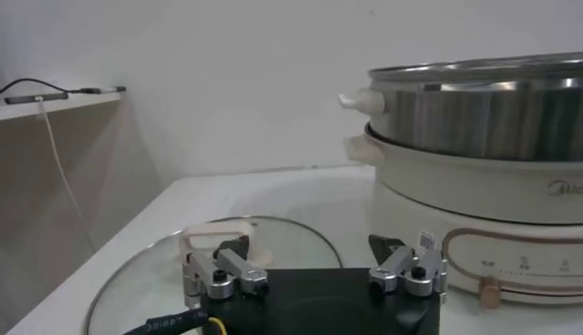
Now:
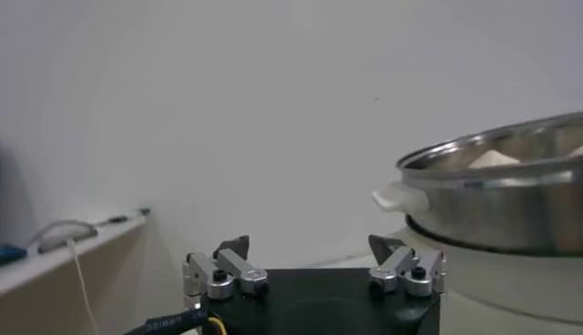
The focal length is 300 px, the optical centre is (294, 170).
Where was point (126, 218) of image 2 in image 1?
[99, 91]
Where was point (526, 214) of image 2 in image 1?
[469, 119]
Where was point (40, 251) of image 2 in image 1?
[7, 102]
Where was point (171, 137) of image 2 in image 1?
[153, 12]
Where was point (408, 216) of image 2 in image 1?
[368, 124]
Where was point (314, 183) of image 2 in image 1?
[295, 89]
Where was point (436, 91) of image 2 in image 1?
[439, 14]
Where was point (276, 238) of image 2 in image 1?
[250, 137]
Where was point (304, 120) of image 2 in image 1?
[297, 20]
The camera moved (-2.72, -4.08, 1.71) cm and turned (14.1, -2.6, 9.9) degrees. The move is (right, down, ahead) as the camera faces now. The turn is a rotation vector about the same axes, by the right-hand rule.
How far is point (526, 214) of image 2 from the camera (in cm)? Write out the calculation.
Match in image 1: (469, 119)
Lens distortion: small
With the camera's turn undone = (469, 119) rotated by (-14.1, 2.6, -9.9) degrees = (478, 162)
Disparity in y = 162 - 214 = -52 px
Pixels from centre = 162 - 170 = -8 px
Depth = (focal length × move down - pixels from centre × move ahead) / disparity = (300 × (-4.08) - (-8) × 1.71) / (-52) = (-1224 - (-13.68)) / (-52) = -1210.32 / (-52) = 23.3 cm
